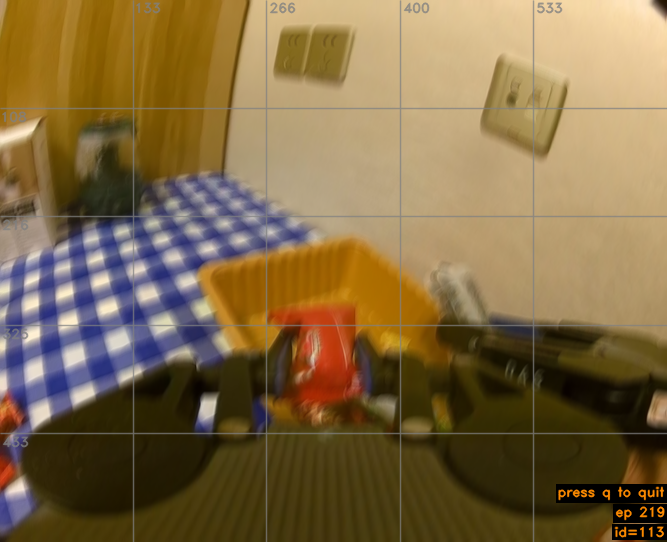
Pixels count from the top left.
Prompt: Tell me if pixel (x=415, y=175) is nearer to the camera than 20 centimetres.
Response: no

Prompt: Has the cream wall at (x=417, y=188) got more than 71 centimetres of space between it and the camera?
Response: no

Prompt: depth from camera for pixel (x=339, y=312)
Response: The depth is 15.2 centimetres.

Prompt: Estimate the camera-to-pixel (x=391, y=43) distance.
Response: 33.3 centimetres, roughly.

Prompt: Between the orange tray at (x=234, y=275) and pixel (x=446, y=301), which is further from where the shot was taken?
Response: The orange tray at (x=234, y=275) is more distant.

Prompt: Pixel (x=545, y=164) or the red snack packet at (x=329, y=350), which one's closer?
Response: It's the red snack packet at (x=329, y=350).

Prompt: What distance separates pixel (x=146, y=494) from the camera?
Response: 3.6 centimetres from the camera.

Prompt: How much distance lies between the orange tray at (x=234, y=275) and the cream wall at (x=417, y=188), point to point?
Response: My estimate is 25.0 centimetres.

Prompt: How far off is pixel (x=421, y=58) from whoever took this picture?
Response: Approximately 31.5 centimetres.

